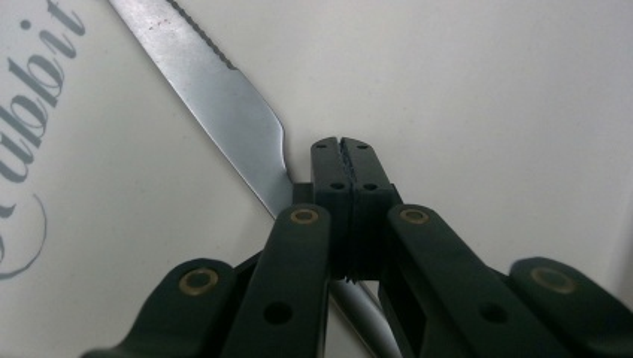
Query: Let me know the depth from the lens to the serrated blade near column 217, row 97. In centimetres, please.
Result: about 10.7 centimetres
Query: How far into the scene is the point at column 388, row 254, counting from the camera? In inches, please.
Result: about 3.0 inches
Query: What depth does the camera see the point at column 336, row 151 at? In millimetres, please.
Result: about 97 millimetres
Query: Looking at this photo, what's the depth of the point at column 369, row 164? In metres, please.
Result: about 0.090 metres
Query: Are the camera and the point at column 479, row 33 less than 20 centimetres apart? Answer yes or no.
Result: yes
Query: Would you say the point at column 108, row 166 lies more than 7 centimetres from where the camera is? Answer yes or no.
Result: yes
